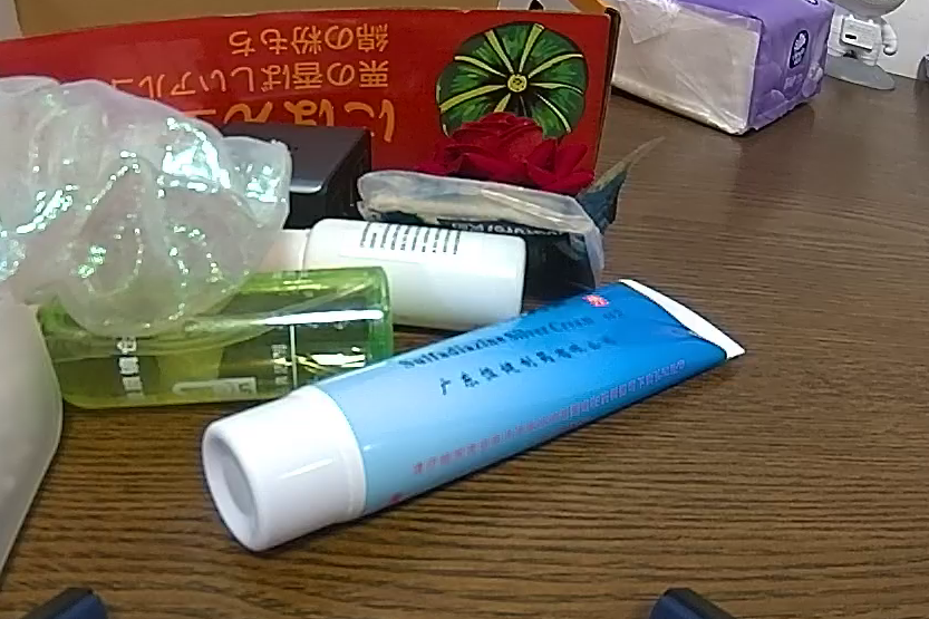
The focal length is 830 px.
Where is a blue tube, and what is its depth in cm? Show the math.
Location: (472, 398)
Edges: (446, 338), (491, 465)
Span in the image = √((491 − 446)² + (465 − 338)²) = 135 px
Physical span ≈ 3.1 cm
Distance = focal length × physical span ÷ span in the image = 830 × 3.1 ÷ 135 = 19.1 cm
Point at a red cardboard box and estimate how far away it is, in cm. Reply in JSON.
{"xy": [293, 57], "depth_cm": 27.8}
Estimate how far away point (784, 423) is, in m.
0.203
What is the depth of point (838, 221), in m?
0.306
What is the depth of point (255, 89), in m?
0.284
